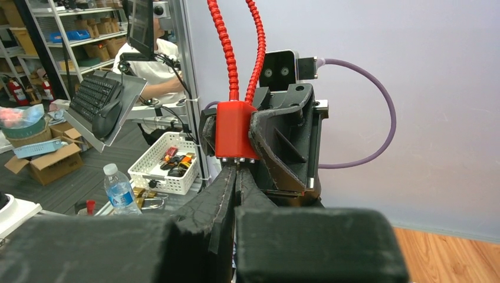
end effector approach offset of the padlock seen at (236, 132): 6 mm
